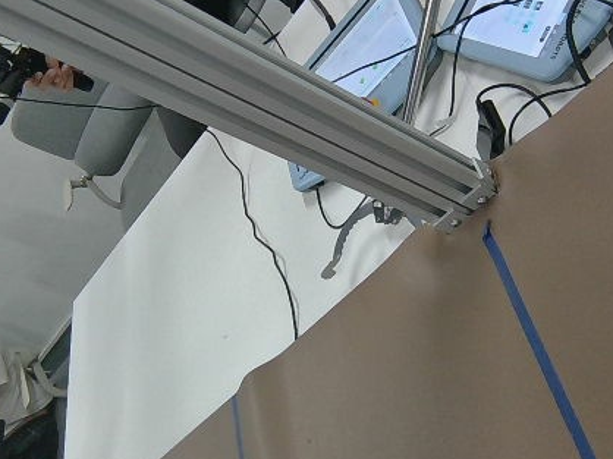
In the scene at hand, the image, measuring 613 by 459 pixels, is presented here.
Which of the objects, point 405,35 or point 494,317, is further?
point 405,35

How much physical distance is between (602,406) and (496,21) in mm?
466

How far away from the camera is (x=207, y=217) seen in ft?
4.20

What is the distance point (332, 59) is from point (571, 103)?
0.53 m

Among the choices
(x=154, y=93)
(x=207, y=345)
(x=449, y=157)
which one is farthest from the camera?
(x=207, y=345)

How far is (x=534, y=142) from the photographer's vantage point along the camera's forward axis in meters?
0.57

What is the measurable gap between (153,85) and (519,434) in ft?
1.18

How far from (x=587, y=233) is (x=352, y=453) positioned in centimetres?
29.8

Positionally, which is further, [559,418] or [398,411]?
[398,411]

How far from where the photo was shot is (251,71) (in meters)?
0.45

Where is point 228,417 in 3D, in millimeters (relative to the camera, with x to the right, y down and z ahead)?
(-95, 227, 825)

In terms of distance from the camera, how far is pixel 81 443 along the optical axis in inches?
56.53

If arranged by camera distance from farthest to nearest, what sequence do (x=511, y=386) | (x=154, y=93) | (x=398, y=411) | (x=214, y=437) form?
(x=214, y=437), (x=398, y=411), (x=511, y=386), (x=154, y=93)

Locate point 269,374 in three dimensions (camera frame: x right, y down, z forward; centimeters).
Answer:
(-4.2, 16.6, 77.7)

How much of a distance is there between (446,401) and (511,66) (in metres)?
0.37

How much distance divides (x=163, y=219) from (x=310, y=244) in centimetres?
55.6

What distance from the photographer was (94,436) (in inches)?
55.11

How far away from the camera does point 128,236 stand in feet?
5.21

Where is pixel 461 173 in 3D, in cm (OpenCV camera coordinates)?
(12.8, -4.6, 55.8)

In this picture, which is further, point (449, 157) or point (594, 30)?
point (594, 30)

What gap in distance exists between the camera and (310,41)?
114.8cm

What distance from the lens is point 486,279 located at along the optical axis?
567mm

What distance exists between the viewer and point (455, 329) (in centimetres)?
57.9
